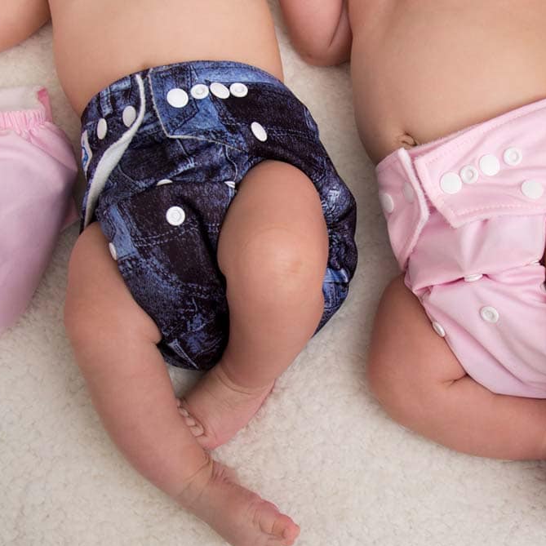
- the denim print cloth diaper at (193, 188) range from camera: 934 mm
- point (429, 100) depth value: 988 mm
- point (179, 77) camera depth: 967 mm
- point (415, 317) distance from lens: 987 mm
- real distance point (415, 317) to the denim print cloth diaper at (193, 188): 196 mm
